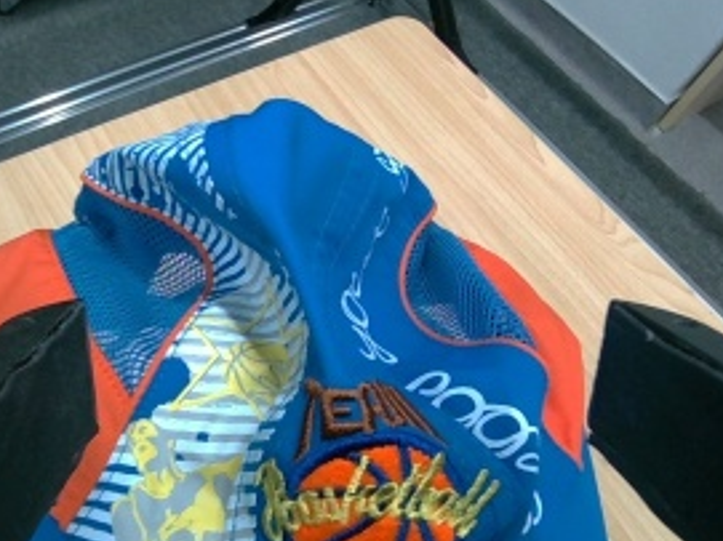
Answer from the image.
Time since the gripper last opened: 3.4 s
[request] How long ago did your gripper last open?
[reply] My gripper last opened 3.4 s ago.
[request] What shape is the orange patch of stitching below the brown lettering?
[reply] It is round, though its lower part is cut off by the edge of the picture.
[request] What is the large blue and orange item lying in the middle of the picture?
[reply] It is a piece of sporty clothing with mesh panels and printed designs.
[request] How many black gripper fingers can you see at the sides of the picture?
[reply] There are two black gripper fingers, one on each side.
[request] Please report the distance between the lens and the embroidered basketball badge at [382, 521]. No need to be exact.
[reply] 100mm.
